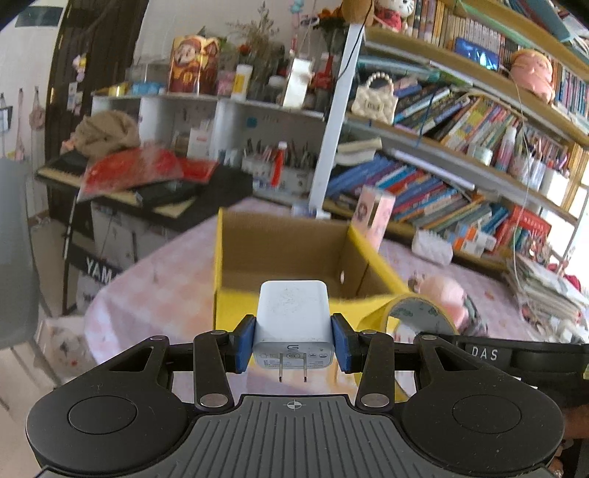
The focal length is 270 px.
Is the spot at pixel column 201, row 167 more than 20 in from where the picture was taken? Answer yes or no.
yes

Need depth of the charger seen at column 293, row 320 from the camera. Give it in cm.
Estimated at 13.0 cm.

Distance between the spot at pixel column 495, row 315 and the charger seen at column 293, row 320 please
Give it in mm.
The distance is about 665 mm.

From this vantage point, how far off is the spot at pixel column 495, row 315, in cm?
It's 54.6 cm away.

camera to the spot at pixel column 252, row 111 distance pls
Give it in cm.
Its depth is about 102.6 cm.

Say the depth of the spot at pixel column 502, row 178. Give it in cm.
Close to 63.8 cm.

